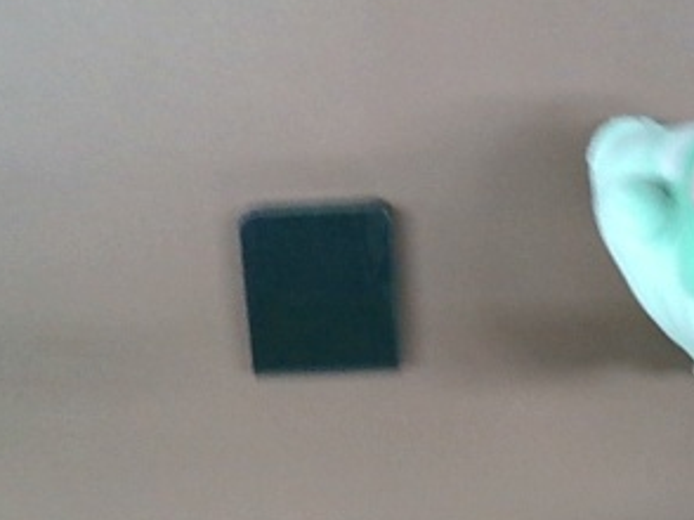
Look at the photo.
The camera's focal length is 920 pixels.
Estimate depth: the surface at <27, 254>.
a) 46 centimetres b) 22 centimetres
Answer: a
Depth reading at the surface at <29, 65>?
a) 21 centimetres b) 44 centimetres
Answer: b
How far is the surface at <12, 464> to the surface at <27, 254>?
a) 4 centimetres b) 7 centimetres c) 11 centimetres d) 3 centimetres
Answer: c
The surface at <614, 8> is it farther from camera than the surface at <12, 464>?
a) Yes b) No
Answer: b
